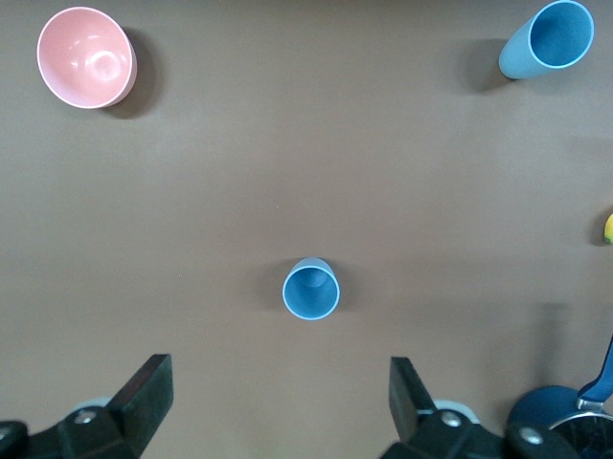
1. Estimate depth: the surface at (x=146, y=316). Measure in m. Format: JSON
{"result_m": 0.634}
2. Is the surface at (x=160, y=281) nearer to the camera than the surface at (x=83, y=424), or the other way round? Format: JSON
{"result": "surface at (x=83, y=424)"}
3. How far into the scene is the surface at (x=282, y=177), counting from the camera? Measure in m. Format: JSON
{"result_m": 0.588}
